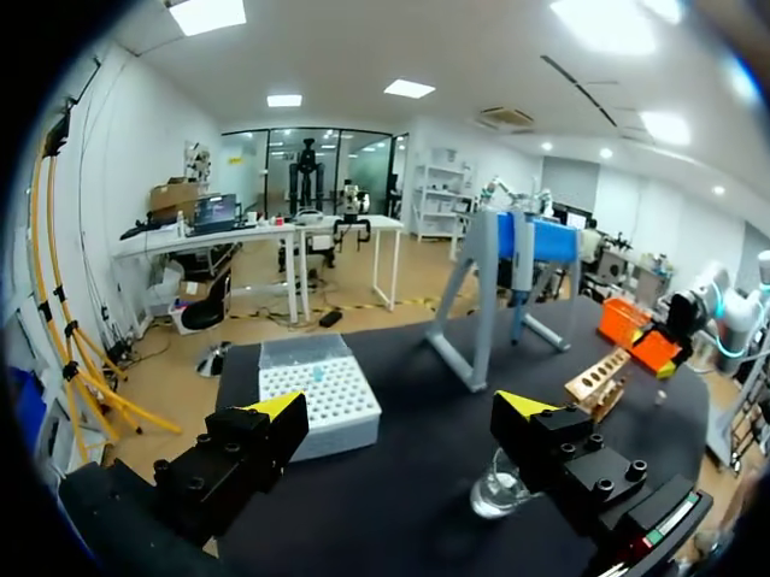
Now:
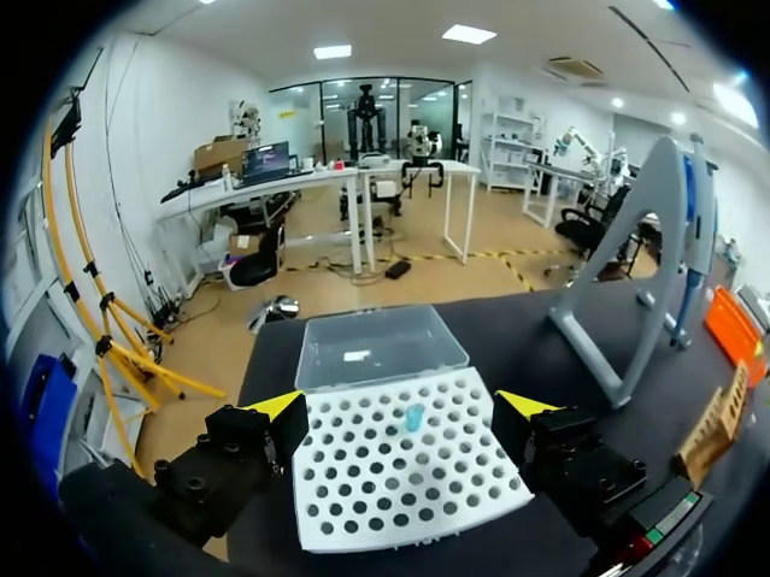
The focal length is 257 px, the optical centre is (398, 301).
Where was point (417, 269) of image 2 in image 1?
[348, 317]
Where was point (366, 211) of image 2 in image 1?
[302, 263]
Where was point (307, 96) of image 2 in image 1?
[255, 143]
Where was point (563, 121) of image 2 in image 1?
[492, 168]
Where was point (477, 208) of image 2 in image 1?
[405, 259]
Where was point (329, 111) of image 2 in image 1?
[274, 158]
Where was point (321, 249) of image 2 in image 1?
[261, 300]
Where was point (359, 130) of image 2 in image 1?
[299, 184]
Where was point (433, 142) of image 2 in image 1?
[361, 202]
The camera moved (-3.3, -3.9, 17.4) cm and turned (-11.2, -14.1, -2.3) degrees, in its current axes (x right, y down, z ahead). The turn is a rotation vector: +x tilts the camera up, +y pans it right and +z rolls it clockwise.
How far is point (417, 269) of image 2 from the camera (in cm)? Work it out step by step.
Match in image 1: (348, 317)
Lens distortion: small
Without the rotation = (348, 317) rotated by (11.2, 14.1, 2.3) degrees = (412, 266)
Parallax in x = 412 - 417 = -5 px, too small to triangulate
Depth by eye ≈ 189.2 cm
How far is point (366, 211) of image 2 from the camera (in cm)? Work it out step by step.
Match in image 1: (302, 263)
Lens distortion: small
Without the rotation = (302, 263) rotated by (11.2, 14.1, 2.3) degrees = (369, 211)
Parallax in x = 369 - 366 = 3 px, too small to triangulate
Depth by eye ≈ 154.5 cm
